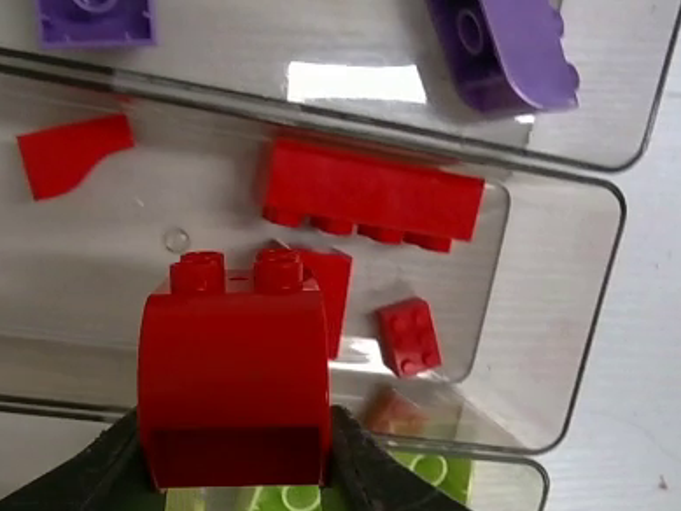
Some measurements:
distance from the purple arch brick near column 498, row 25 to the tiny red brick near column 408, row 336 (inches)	4
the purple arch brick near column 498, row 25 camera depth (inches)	8
